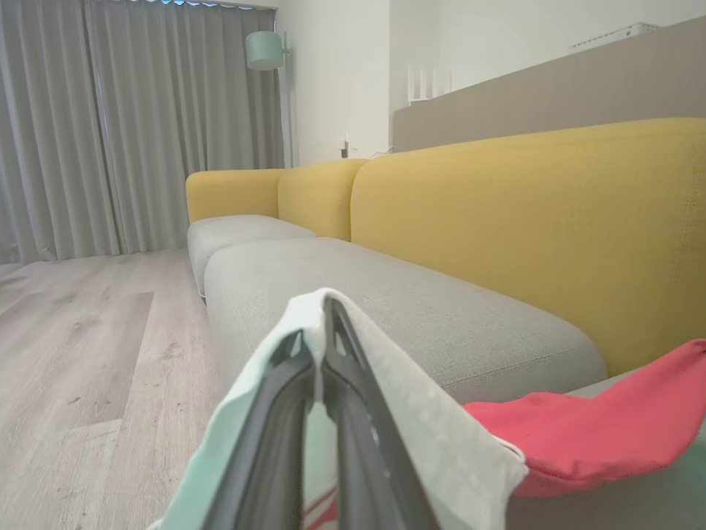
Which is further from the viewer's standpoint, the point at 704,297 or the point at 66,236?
the point at 66,236

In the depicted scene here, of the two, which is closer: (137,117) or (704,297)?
(704,297)

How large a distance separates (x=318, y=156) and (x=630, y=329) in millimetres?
2347

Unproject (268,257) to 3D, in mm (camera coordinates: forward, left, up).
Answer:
(1060, 253, 24)

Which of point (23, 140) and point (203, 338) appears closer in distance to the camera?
point (203, 338)

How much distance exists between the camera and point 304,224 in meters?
2.06

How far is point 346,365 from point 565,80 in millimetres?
1199

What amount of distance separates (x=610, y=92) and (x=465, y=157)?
0.36 m

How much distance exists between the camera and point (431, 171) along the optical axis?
105.0 centimetres

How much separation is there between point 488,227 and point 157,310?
1521 mm

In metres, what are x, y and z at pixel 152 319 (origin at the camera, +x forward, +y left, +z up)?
(1.540, 0.915, -0.246)

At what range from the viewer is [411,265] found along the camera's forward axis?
97.6cm

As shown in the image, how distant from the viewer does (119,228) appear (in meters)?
3.00

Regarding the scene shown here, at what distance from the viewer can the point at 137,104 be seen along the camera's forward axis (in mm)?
2881

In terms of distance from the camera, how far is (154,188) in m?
3.06

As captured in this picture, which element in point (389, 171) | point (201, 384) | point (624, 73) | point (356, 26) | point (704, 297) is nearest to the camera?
point (704, 297)

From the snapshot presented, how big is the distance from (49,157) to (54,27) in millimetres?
989

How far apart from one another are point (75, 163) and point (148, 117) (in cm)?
72.2

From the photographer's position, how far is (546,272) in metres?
0.74

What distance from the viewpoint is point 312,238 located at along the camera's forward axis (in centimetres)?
144.1

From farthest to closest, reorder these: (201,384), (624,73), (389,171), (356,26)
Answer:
(356,26)
(389,171)
(201,384)
(624,73)

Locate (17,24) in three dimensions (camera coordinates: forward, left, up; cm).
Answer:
(241.0, 253.8, 184.4)

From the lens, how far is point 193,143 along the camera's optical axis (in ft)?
10.28
